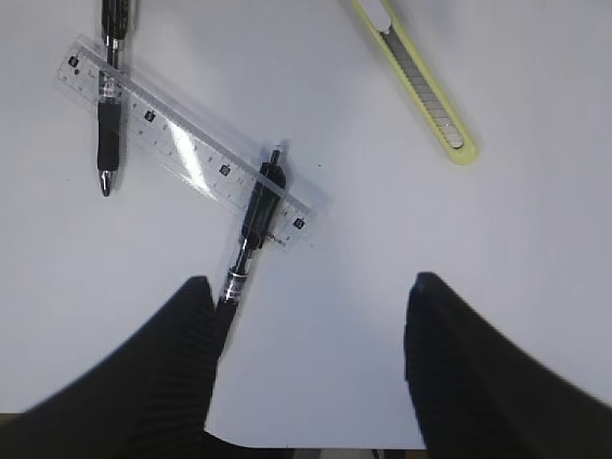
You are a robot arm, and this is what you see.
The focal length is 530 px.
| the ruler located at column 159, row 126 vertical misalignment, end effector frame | down: 2.0 cm |
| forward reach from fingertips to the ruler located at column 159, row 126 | 17.8 cm |
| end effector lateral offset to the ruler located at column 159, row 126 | left: 7.6 cm |
